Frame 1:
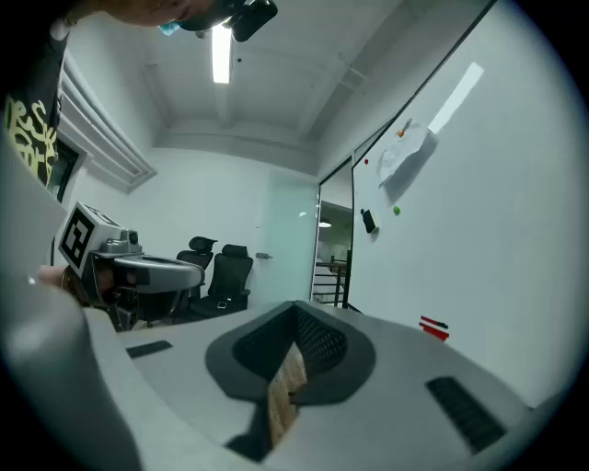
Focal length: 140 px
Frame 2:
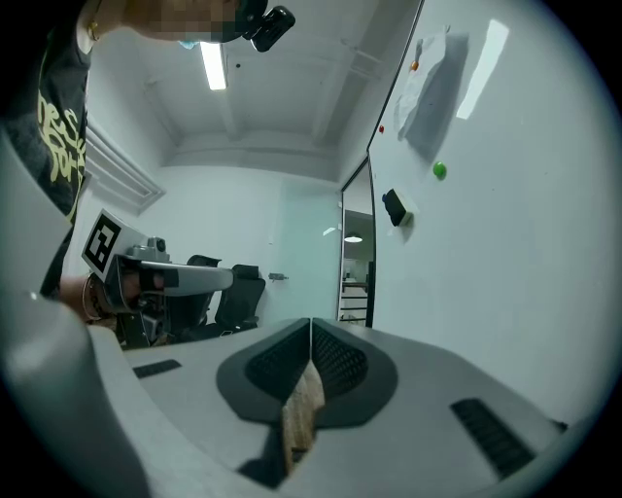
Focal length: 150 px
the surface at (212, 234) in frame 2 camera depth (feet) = 5
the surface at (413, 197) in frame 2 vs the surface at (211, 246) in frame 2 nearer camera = surface at (413, 197) in frame 2
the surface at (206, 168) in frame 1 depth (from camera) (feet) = 5
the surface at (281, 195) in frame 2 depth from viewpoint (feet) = 5
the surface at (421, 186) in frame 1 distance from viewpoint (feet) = 1
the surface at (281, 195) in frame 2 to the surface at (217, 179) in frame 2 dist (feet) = 3
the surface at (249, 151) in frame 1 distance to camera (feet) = 6
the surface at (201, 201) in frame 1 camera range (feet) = 5
